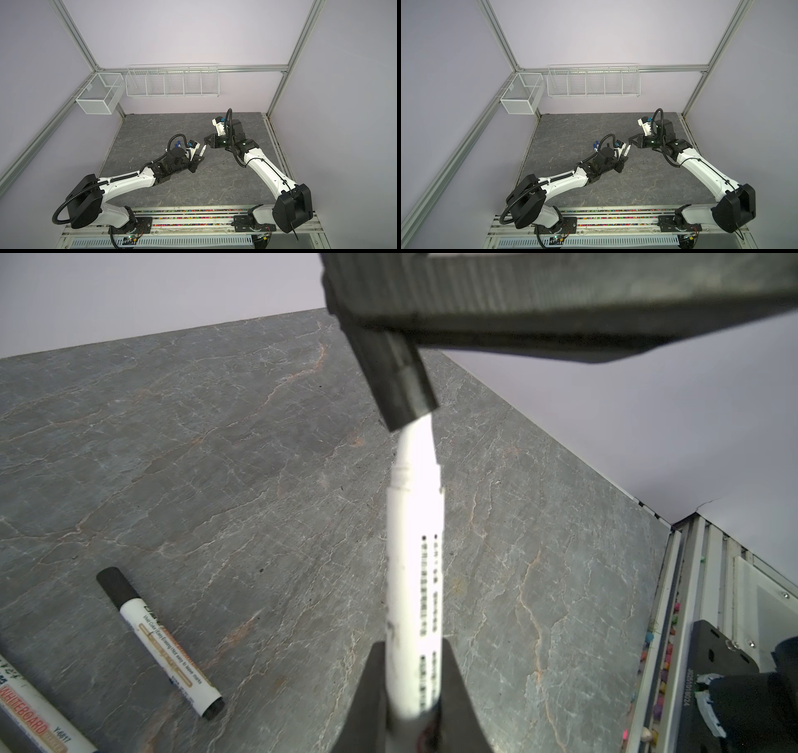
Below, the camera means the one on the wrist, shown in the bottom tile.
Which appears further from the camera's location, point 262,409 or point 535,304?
point 262,409

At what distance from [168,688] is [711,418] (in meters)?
0.70

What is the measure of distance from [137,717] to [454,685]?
0.25m

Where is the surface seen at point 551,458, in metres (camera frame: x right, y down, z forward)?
(0.244, -0.064, 0.467)

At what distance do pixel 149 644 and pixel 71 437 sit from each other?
0.23m

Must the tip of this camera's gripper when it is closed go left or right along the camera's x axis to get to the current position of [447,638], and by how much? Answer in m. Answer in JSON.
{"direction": "right", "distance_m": 0.042}

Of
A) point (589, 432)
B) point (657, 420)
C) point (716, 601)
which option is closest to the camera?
point (716, 601)

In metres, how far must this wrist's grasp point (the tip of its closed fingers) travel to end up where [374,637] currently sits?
0.17

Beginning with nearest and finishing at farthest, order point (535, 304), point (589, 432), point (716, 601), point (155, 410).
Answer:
point (535, 304) < point (155, 410) < point (716, 601) < point (589, 432)

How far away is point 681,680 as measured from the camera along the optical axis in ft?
1.00

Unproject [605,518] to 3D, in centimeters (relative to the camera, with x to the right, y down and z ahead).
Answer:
(29.7, 2.7, 41.6)

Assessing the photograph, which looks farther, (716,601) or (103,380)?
(716,601)

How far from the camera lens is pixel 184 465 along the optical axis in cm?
29.5

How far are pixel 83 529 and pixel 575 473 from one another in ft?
1.96

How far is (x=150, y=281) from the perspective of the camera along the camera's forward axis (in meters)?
0.36

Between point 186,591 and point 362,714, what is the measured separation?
0.816 ft

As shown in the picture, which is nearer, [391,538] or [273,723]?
[391,538]

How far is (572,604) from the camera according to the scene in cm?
31.9

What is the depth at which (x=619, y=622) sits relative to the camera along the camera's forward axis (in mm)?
322

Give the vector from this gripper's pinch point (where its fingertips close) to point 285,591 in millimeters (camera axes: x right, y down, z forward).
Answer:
(-106, 26, 158)

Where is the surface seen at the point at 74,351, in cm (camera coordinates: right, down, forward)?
(-40.0, -16.7, 34.0)

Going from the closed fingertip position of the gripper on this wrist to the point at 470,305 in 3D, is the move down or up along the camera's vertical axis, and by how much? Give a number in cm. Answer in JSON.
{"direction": "up", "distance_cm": 8.4}

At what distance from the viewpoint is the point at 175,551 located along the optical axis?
248 millimetres

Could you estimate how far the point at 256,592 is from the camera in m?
0.24

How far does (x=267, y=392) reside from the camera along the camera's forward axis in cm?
38.3

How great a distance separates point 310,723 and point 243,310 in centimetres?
54.2

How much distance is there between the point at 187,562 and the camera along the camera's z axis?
0.24m
